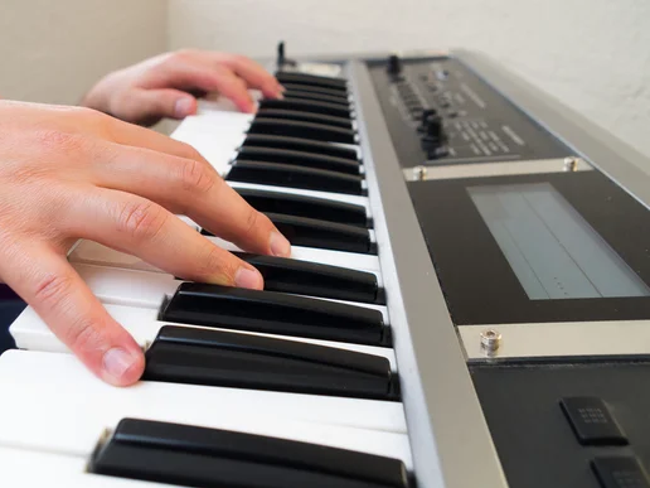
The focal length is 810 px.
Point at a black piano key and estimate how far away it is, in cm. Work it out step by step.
Pixel: (265, 363)
Endpoints: (146, 353), (393, 378)
Apparent size = √((393 - 146)² + (378 - 353)²) = 248 px
True size ≈ 7.7 cm
Depth = focal length · true size / apparent size = 810 · 7.7 / 248 = 25.1 cm
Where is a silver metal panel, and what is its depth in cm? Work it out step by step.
Pixel: (494, 170)
Endpoints: (403, 175), (590, 165)
Apparent size = √((590 - 403)² + (175 - 165)²) = 187 px
True size ≈ 9.0 cm
Depth = focal length · true size / apparent size = 810 · 9.0 / 187 = 39.0 cm
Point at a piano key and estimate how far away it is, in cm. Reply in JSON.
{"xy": [142, 399], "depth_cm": 23.9}
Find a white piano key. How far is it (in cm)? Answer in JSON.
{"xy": [105, 411], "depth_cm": 23.4}
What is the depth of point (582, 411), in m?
0.23
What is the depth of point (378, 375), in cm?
25.2
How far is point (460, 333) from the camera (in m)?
0.26
